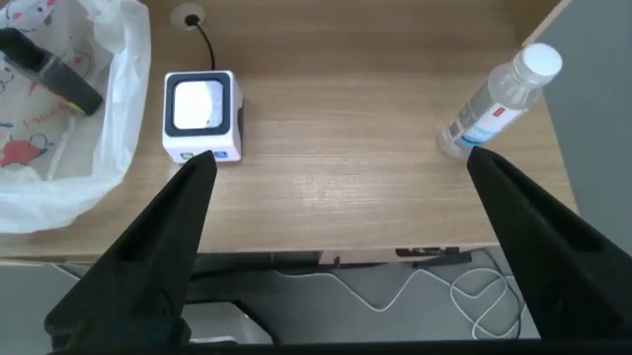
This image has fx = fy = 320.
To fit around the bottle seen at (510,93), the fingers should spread 5.0 cm.
